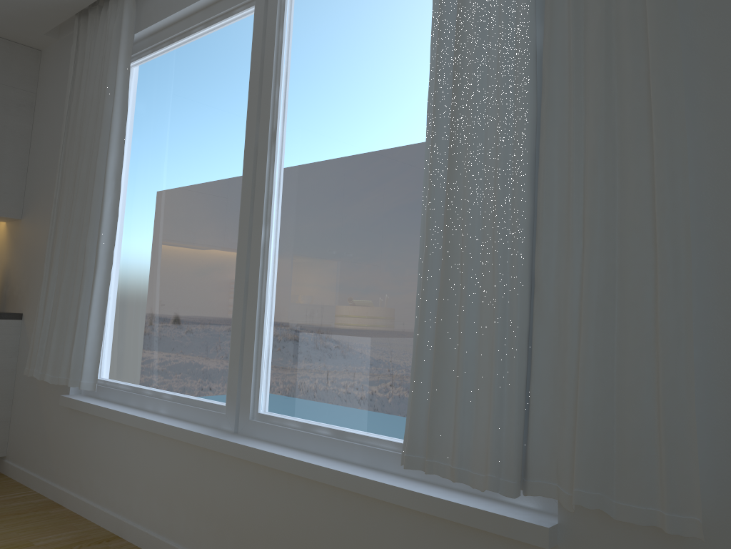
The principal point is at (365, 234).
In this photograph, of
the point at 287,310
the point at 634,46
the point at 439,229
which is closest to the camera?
the point at 634,46

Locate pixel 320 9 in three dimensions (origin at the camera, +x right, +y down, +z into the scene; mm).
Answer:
(-178, -898, 2527)

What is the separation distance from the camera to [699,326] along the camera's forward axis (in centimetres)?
139

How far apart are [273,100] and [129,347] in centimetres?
149

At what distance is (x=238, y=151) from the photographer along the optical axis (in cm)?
277

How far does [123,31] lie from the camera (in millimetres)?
3335

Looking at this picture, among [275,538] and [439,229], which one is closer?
[439,229]

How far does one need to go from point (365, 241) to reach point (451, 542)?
98cm

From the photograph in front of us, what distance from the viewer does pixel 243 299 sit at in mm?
2565

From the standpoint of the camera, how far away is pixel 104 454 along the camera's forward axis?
303 centimetres

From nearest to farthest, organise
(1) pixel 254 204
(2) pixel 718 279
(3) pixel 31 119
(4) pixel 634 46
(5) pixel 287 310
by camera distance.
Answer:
(2) pixel 718 279 < (4) pixel 634 46 < (5) pixel 287 310 < (1) pixel 254 204 < (3) pixel 31 119

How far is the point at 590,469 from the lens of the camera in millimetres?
1384

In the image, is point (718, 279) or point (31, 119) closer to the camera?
point (718, 279)

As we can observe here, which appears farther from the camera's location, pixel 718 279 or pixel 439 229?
pixel 439 229

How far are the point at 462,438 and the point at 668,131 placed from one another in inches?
34.7

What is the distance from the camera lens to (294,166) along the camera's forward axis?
8.24ft

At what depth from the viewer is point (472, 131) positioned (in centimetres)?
174

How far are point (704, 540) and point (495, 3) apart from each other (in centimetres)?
141

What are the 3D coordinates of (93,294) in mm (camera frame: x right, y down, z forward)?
(-1346, 298, 3123)

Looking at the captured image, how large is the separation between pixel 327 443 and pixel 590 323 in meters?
1.09

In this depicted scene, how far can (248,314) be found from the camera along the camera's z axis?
253 centimetres

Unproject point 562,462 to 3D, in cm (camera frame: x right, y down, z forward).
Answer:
(45, 52, 145)

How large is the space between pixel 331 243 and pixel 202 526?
1.22 meters
